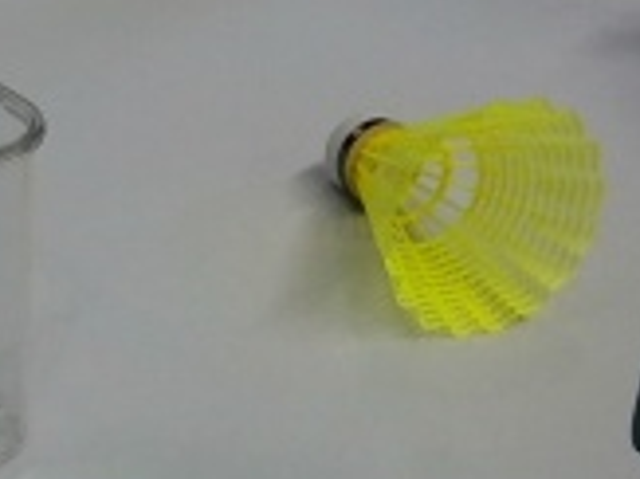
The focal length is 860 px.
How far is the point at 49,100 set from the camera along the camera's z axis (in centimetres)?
29.9

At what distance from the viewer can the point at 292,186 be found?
0.942 ft

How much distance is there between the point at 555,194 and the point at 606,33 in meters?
0.247

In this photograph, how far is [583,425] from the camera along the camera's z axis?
226 mm

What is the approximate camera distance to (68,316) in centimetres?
21.3

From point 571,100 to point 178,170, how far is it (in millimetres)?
190

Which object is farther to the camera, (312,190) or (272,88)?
(272,88)

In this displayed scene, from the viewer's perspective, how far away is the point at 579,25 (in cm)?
47.2

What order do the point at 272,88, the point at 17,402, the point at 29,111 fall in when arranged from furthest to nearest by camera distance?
1. the point at 272,88
2. the point at 17,402
3. the point at 29,111

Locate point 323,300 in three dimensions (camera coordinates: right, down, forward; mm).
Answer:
(0, 17, 242)

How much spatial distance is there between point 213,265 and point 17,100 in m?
0.112

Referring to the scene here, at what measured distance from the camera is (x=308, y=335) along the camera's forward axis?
229mm

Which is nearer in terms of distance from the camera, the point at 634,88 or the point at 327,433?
the point at 327,433

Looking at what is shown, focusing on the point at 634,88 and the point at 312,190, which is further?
the point at 634,88

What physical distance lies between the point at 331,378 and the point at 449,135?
0.078 m

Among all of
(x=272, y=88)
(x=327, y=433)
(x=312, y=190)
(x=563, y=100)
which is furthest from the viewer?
(x=563, y=100)

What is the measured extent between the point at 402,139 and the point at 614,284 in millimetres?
79

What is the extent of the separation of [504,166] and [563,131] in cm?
2.2

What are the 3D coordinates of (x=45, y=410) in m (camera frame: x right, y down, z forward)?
(-0.062, 0.039, 0.186)

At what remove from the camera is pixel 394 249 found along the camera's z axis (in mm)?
252

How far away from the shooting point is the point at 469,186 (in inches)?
10.47

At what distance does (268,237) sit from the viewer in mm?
261

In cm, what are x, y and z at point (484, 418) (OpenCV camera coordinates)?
(3.8, 4.4, 21.9)
